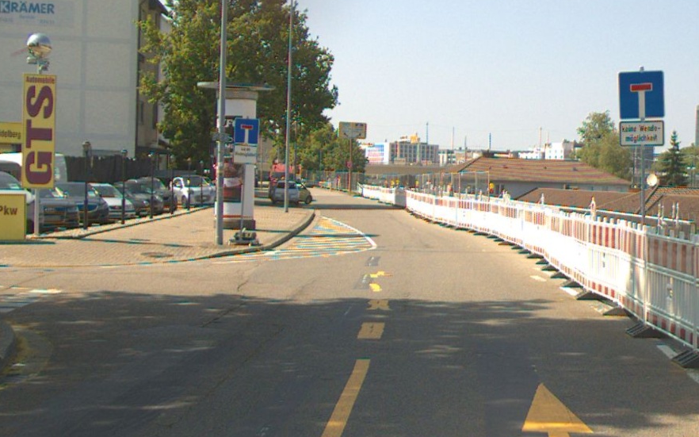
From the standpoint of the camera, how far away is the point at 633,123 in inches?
651

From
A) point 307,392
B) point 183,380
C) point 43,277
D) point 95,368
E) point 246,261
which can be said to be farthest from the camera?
point 246,261

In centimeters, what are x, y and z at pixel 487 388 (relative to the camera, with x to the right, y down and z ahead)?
(107, 126, 989)

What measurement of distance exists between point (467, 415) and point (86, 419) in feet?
8.60

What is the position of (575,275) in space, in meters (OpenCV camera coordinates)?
(3.52, 0.85, 19.74)

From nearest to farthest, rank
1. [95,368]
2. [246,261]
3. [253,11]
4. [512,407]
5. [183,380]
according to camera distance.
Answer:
[512,407], [183,380], [95,368], [246,261], [253,11]

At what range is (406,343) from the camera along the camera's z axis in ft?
41.6

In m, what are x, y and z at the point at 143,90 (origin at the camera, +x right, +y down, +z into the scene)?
(-12.04, -7.24, 77.37)

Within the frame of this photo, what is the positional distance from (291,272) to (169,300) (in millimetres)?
6073

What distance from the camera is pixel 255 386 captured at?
10.3 meters

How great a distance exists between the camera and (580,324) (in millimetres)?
14427

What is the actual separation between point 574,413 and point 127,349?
17.8 ft

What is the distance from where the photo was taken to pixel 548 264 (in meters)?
26.0

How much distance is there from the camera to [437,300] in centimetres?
1747

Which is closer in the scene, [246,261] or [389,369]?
[389,369]

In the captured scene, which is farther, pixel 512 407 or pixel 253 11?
pixel 253 11

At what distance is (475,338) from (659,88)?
5.15 m

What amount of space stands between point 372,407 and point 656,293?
16.1 ft

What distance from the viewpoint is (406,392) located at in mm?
9771

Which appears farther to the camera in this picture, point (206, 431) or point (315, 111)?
point (315, 111)

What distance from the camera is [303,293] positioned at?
1884cm

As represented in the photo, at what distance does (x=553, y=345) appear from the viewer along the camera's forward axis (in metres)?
12.5

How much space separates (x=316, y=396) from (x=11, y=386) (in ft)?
9.32
